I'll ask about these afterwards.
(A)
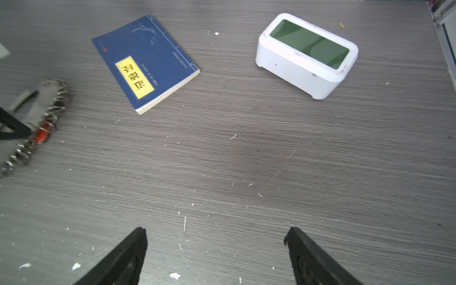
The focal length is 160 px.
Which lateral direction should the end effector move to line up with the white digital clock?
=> right
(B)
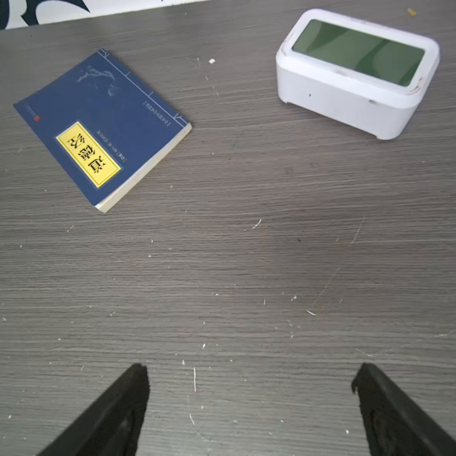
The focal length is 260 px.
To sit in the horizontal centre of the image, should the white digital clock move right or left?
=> left
